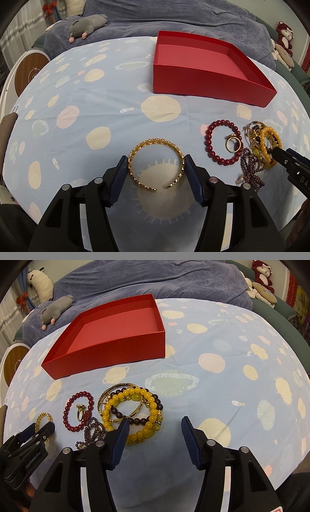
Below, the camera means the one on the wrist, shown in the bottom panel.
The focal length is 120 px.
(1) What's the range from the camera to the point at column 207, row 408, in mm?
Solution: Roughly 138 millimeters from the viewpoint.
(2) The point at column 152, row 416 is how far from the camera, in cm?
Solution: Close to 12.5 centimeters.
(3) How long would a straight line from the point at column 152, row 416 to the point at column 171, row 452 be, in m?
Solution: Roughly 0.045 meters in a straight line.
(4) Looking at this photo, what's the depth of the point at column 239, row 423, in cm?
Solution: Looks like 12.2 centimeters.
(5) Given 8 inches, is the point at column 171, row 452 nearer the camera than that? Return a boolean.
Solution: true
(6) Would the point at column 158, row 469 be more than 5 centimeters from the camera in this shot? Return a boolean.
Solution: true
